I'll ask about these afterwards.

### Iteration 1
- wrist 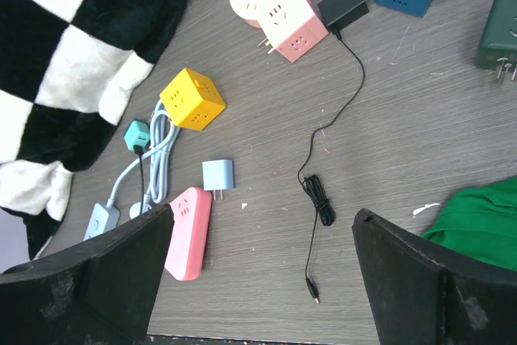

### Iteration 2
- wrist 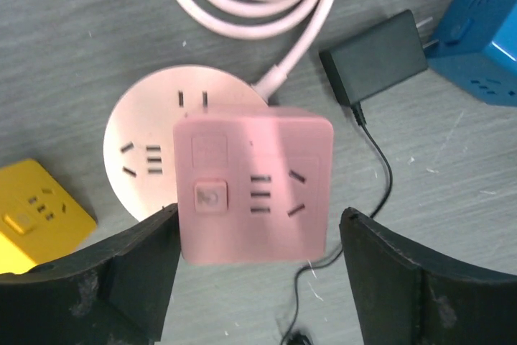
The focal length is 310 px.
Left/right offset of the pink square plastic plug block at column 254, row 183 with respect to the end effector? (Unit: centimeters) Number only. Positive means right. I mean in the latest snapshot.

-0.2

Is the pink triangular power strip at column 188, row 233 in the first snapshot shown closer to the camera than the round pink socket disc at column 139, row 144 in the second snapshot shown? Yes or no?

no

